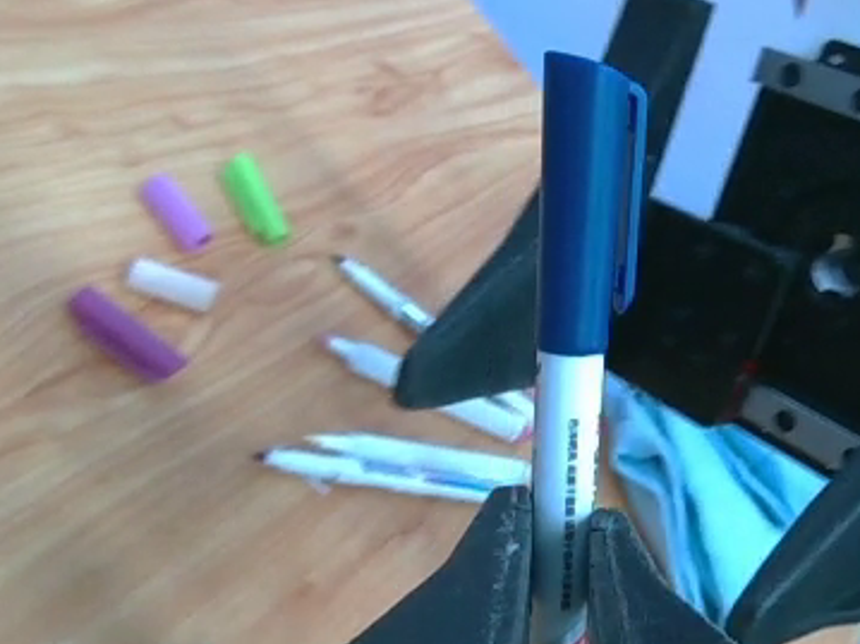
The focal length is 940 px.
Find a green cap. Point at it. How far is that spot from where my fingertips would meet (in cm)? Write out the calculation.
Where the fingertips would meet: at (561, 522), depth ≈ 14.9 cm
Green cap: at (245, 183), depth ≈ 39.5 cm
Forward = object depth − fingertip depth = 39.5 − 14.9 = 24.6 cm
Right of the fingertips ≈ -13.5 cm
Down from the fingertips ≈ -11.3 cm
Straight-line distance = √(forward² + right² + down²) = √(24.6² + (-13.5)² + (-11.3)²) = 30.3 cm
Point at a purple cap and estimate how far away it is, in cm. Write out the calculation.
Position in the image: (106, 324)
Edge pixels: (73, 299), (172, 374)
Span in pixels = √((172 − 73)² + (374 − 299)²) = 124 px
Real span ≈ 4.0 cm
Distance from the camera = focal length × real span ÷ span in pixels = 940 × 4.0 ÷ 124 = 30.3 cm
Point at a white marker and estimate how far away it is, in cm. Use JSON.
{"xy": [367, 360], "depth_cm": 39.4}
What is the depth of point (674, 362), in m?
0.246
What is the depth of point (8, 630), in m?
0.258
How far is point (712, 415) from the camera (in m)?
0.243
